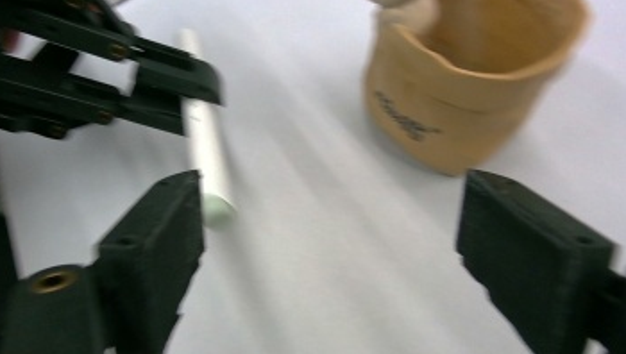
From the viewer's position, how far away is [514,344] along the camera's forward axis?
169 millimetres

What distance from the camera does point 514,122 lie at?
0.165 m

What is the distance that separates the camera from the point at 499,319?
0.173 meters

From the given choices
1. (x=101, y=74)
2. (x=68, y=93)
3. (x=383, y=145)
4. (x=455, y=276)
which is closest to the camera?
(x=68, y=93)

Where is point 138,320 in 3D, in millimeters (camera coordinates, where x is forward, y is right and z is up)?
(66, -30, -25)

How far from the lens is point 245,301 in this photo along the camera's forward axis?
7.41 inches

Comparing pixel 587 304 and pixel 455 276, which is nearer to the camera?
pixel 587 304

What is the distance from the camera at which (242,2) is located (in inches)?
11.35

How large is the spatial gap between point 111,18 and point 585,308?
0.172 meters

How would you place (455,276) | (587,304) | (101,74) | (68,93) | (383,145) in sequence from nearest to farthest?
(587,304) → (68,93) → (455,276) → (383,145) → (101,74)

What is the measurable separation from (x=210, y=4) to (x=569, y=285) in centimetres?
29.8

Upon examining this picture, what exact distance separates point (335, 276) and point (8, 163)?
225mm

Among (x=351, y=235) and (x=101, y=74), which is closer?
(x=351, y=235)

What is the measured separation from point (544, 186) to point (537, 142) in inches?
1.03

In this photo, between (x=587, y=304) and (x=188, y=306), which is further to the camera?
(x=188, y=306)

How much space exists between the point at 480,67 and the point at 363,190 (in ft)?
0.291

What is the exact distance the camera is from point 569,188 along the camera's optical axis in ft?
0.643

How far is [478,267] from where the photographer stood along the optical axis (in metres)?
0.093

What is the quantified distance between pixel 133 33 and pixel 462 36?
15.8cm

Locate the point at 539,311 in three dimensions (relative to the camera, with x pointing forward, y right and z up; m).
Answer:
(0.074, 0.042, -0.025)

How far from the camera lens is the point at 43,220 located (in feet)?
0.727

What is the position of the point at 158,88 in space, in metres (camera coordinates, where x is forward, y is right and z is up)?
(0.179, -0.073, 0.042)

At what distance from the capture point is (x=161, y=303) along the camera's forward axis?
70 mm
